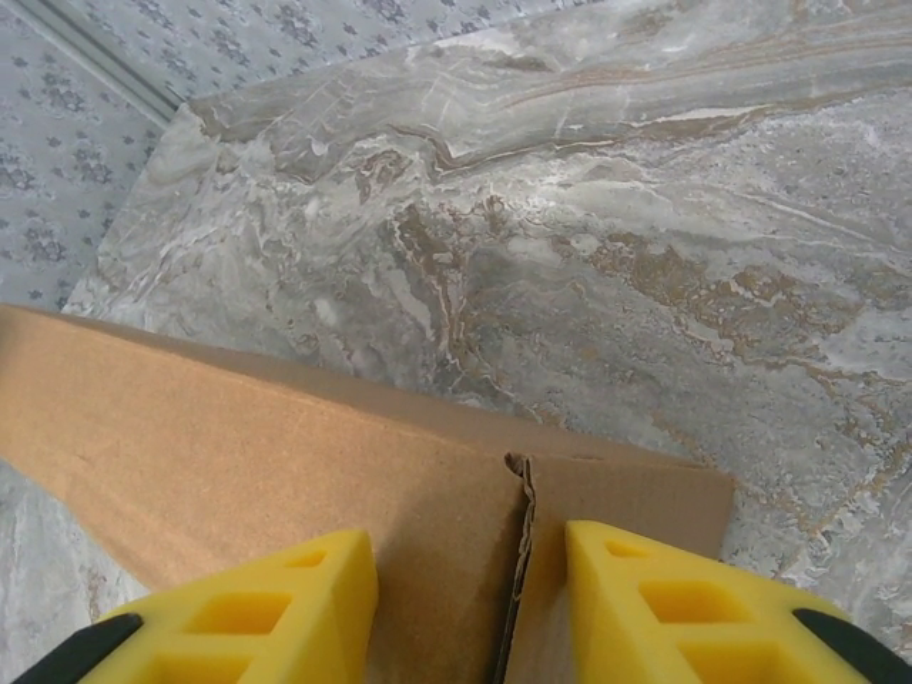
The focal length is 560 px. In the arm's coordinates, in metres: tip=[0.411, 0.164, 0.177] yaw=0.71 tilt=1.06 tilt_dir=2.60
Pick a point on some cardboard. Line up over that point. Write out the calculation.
Cardboard: pixel (201, 459)
Spot straight below the gripper: (464, 553)
Error right in the image ≈ -0.082 m
Error up in the image ≈ 0.032 m
Image right, in the arm's axes = (cos(yaw), sin(yaw)) = (cos(0.71), sin(0.71)) = (0.758, 0.652)
Image up, in the arm's axes = (-sin(yaw), cos(yaw)) = (-0.652, 0.758)
Move = error right × image right + error up × image up = -0.082 × (0.758, 0.652) + 0.032 × (-0.652, 0.758) = (-0.083, -0.029) m
New position = tip + move = (0.411, 0.164) + (-0.083, -0.029) = (0.328, 0.135) m
Distance to move = √((-0.083)² + (-0.029)²) = 0.088 m
Lined up before the move (within 0.02 m)? 0.088 ≥ 0.02, so no
